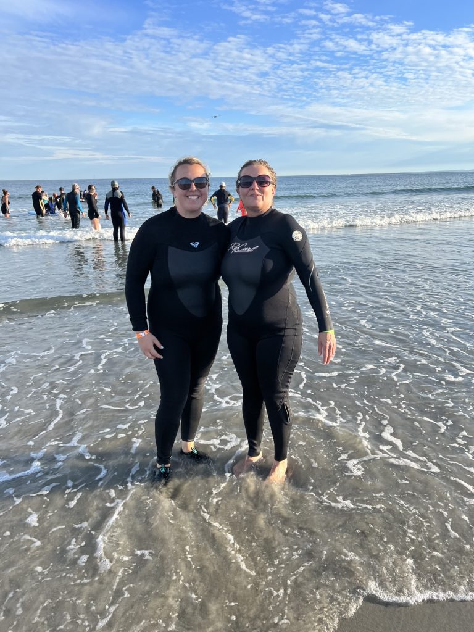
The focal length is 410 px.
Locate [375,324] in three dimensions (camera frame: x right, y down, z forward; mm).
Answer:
(2124, 137, 6344)

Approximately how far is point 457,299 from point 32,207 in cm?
3606

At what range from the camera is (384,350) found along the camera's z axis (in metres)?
5.40

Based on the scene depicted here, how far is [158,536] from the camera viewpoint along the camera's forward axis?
260 centimetres

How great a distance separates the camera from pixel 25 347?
5.88 meters

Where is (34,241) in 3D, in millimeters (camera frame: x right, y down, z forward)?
(-7900, -2931, 16172)

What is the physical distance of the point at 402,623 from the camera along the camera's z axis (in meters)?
2.06

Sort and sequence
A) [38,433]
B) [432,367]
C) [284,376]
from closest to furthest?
[284,376] → [38,433] → [432,367]

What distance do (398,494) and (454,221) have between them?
20891mm

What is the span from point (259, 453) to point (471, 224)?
19.2m

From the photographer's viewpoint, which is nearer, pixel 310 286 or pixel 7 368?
pixel 310 286

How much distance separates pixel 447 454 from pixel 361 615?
5.55 ft

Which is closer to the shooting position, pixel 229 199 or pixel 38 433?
pixel 38 433

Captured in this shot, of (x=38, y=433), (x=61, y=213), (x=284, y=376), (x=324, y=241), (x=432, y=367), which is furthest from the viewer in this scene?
(x=61, y=213)

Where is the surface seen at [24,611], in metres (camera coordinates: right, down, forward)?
(-1.11, 1.54, 2.16)

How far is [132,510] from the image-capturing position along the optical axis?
283 centimetres

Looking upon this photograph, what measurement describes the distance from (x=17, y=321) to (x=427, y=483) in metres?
6.57

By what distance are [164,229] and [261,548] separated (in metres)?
2.12

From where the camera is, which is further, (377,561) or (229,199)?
(229,199)

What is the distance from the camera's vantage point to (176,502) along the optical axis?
290 centimetres

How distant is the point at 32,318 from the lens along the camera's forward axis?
7.17 m

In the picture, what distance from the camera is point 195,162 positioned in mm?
2906

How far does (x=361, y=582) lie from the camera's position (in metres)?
2.27
